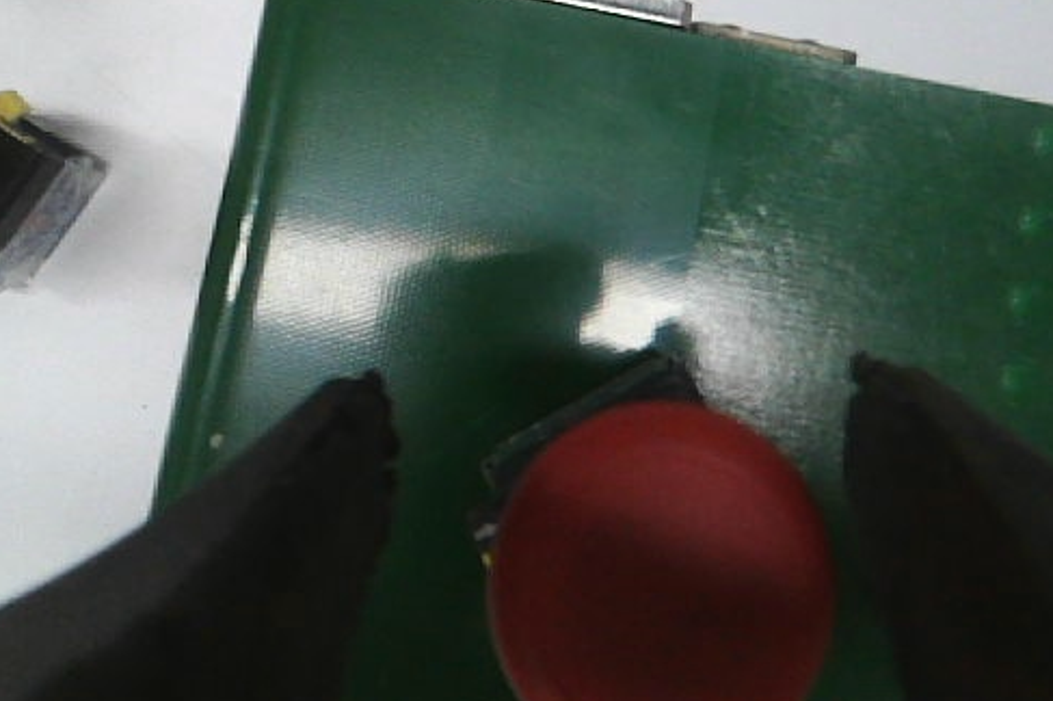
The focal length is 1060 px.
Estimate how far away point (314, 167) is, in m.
0.192
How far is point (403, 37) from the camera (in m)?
0.195
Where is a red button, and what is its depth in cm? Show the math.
Location: (667, 598)
Opposite edges: (491, 584), (833, 584)
Size in the image = 833 − 491 = 342 px
Actual size ≈ 3.9 cm
Depth = focal length × actual size ÷ size in the image = 1060 × 3.9 ÷ 342 = 12.1 cm
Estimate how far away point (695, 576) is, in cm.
11.8
